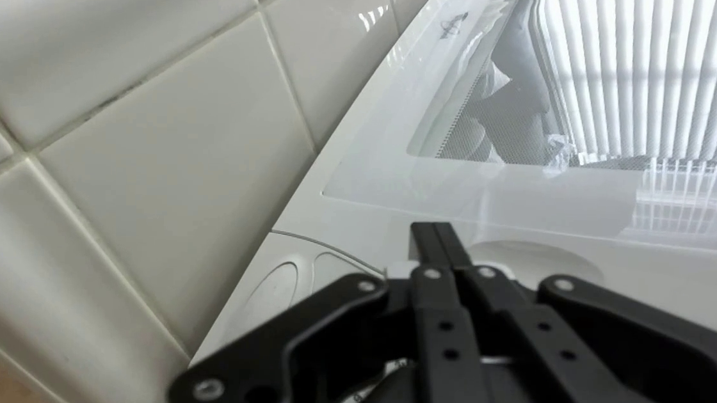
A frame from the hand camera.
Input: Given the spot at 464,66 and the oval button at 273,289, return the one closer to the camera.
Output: The oval button at 273,289
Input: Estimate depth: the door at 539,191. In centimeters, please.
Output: Approx. 23.7 cm
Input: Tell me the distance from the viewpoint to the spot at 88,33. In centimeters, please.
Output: Approx. 18.5 cm
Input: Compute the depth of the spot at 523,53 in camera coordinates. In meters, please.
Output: Approx. 0.378 m
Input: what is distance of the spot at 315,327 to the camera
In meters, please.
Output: Approx. 0.102 m
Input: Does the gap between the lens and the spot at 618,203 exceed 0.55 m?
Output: No
